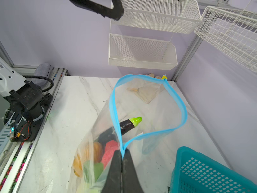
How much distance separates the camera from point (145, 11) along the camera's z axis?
0.35 metres

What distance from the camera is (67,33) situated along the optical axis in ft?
1.65

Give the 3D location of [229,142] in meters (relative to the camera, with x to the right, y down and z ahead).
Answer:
(0.410, 0.175, 0.481)

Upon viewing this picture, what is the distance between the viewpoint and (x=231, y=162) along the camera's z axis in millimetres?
472

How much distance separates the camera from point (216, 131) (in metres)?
0.53

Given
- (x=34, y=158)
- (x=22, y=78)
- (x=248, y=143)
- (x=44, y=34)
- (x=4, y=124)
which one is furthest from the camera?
(x=44, y=34)

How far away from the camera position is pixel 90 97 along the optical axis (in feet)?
1.73

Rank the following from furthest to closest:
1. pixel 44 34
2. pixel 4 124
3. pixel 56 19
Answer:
pixel 44 34 > pixel 56 19 > pixel 4 124

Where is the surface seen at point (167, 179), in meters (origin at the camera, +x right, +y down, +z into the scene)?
(0.127, 0.257, 0.378)

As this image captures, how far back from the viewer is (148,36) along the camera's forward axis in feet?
1.82

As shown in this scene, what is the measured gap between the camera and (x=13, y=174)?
0.968 ft

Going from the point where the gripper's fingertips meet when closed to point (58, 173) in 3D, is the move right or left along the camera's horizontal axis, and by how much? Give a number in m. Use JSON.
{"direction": "left", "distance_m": 0.204}

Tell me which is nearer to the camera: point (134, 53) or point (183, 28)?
point (183, 28)

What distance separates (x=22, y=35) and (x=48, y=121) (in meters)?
0.42

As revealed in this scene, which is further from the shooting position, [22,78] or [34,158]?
[34,158]

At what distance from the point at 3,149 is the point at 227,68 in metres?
0.89

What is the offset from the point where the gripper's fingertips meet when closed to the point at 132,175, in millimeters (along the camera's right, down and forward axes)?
(10, -3, -29)

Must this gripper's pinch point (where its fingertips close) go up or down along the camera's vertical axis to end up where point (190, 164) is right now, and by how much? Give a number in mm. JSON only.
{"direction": "down", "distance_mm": 151}

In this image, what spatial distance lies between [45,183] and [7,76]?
30.1 centimetres

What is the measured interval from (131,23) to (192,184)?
561 mm

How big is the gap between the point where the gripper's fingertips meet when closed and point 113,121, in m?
0.03

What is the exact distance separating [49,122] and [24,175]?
16.1 cm

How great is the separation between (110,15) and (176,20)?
340 mm

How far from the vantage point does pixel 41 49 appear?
53.3 centimetres

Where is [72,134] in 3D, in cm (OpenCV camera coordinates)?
(-21.3, 13.5, 39.9)

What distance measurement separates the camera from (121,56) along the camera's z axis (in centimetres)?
58.6

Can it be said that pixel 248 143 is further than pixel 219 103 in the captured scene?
No
